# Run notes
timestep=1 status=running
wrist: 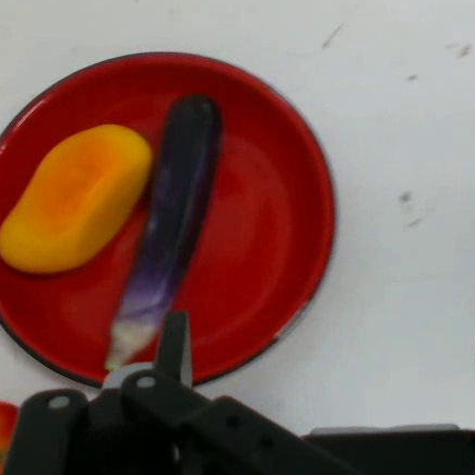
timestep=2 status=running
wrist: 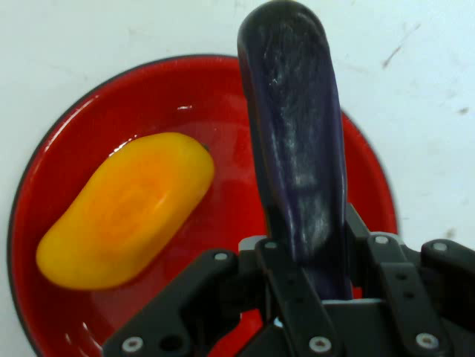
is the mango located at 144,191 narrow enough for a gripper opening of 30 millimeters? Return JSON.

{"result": false}

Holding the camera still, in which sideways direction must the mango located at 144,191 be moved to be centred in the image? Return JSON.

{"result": "right"}

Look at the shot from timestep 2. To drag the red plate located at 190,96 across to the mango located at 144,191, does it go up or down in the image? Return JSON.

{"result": "down"}

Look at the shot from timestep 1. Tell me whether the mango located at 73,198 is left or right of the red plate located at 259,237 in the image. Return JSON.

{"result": "left"}

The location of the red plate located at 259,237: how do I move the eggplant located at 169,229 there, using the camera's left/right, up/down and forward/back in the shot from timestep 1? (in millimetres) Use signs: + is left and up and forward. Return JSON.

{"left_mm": -58, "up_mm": -5, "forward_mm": 27}

